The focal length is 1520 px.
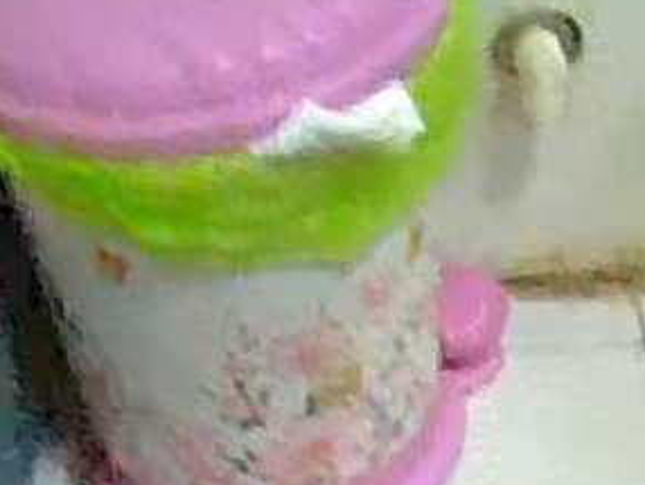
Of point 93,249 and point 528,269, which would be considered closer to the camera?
point 93,249

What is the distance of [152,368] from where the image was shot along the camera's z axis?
76.7cm

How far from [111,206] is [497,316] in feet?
1.06

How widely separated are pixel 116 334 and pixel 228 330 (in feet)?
0.19

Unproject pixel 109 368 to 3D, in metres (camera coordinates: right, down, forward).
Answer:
(-0.109, 0.064, 0.771)

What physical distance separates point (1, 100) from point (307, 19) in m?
0.14

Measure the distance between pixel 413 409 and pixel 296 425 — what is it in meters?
0.09

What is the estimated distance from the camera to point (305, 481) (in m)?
0.83

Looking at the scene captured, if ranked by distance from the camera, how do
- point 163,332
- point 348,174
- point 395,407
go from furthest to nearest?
point 395,407 → point 163,332 → point 348,174

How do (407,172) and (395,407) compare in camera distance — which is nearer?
(407,172)

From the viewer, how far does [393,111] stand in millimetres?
681

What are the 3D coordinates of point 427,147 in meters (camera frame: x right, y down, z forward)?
(0.049, -0.044, 0.708)

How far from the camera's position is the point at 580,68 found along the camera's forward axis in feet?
3.23

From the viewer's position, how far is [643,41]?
3.392 feet

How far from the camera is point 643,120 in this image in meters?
1.06

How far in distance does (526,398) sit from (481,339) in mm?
51

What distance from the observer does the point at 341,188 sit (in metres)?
0.68

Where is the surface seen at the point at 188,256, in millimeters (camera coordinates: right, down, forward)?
(-63, 6, 715)

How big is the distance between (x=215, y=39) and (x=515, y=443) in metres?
0.35

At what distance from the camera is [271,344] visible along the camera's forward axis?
75.6cm

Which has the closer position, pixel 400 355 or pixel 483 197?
pixel 400 355

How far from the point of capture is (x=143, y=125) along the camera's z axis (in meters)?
0.67

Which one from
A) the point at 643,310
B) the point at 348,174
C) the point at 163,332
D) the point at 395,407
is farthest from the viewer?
the point at 643,310
